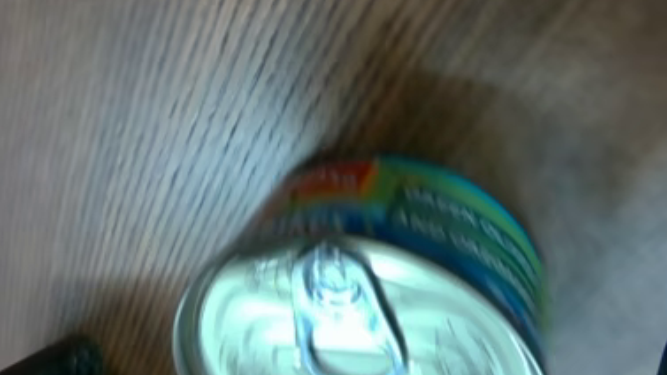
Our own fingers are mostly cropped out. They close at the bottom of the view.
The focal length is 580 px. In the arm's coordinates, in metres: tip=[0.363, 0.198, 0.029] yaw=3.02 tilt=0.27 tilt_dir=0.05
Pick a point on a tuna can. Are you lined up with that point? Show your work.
Tuna can: pixel (360, 342)
Going straight down, the gripper lands at: (391, 329)
Gap right in the picture ≈ -0.007 m
Gap up in the picture ≈ -0.004 m
Picture right, in the arm's axes = (cos(yaw), sin(yaw)) = (cos(3.02), sin(3.02)) = (-0.993, 0.121)
Picture up, in the arm's axes = (-sin(yaw), cos(yaw)) = (-0.121, -0.993)
Move = gap right · picture right + gap up · picture up = -0.007 · (-0.993, 0.121) + (-0.004) · (-0.121, -0.993) = (0.007, 0.003) m
New position = tip + move = (0.363, 0.198) + (0.007, 0.003) = (0.370, 0.201) m
Distance to move = √(0.007² + 0.003²) = 0.008 m
Lined up (within 0.02 m)? 0.008 < 0.02, so yes
